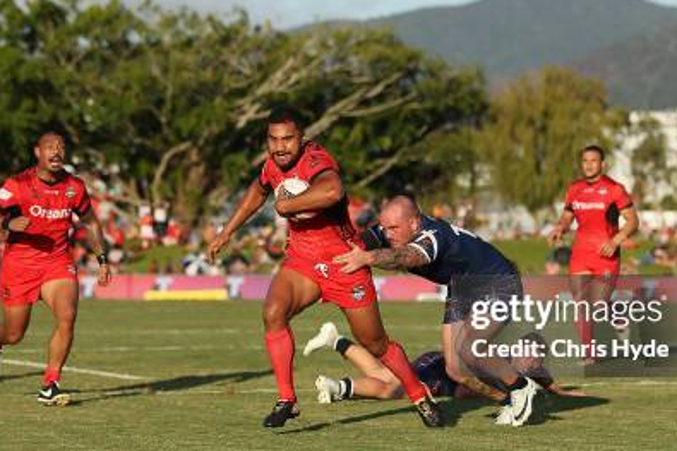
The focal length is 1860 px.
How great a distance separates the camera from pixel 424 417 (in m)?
13.0

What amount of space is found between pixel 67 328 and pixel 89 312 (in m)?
17.9

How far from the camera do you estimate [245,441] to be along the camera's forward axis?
40.3ft

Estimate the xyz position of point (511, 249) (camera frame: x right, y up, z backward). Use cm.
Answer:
(552, -77, -5927)

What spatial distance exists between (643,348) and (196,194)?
56.1 metres

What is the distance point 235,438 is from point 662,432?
9.57 ft

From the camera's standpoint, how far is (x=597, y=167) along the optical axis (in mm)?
18846

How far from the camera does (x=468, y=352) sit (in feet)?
43.7

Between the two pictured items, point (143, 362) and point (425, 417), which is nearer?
point (425, 417)

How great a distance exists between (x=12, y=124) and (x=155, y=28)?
970cm

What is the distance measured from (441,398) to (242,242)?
3640cm

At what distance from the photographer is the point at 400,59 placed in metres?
75.9

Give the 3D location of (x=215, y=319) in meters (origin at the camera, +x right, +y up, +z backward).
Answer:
(-2.05, -1.57, -30.96)

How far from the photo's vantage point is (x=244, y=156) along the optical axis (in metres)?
70.4

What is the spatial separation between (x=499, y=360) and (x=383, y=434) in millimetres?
1151

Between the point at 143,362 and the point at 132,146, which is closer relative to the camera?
the point at 143,362

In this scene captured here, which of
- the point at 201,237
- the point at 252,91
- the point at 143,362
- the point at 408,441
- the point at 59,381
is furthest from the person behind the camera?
the point at 252,91

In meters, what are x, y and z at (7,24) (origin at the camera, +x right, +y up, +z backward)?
(-11.91, 7.22, -67.00)

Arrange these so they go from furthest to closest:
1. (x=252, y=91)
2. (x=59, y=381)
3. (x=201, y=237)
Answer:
(x=252, y=91)
(x=201, y=237)
(x=59, y=381)

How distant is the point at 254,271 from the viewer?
4760 centimetres

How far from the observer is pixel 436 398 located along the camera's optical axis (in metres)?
15.2

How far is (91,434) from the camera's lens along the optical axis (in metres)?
12.8
